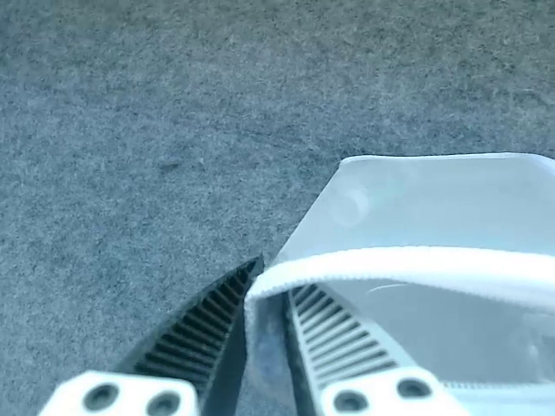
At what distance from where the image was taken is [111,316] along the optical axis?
0.897 feet

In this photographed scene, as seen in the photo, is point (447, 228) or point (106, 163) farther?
point (106, 163)

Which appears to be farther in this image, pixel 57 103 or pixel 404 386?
pixel 57 103

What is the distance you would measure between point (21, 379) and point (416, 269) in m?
0.299

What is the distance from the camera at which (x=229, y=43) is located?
0.983ft

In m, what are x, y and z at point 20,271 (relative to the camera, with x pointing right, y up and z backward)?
(-0.187, -0.047, -0.288)

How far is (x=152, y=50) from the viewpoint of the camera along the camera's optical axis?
305 mm

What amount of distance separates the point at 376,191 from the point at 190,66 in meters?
0.168

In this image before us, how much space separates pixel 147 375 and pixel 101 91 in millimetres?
278

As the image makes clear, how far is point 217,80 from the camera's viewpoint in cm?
29.5

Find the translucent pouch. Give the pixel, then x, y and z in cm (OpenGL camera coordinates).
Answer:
(418, 208), at (8.8, 0.0, -24.6)

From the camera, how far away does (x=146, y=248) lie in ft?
0.911

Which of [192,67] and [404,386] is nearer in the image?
[404,386]

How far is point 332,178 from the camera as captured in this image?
0.269m

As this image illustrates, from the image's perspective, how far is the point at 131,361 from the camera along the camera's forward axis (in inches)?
3.32

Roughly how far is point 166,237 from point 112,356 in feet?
0.288

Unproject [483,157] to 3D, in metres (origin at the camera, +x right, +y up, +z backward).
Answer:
(0.135, 0.033, -0.260)

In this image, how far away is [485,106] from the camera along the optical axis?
0.897ft
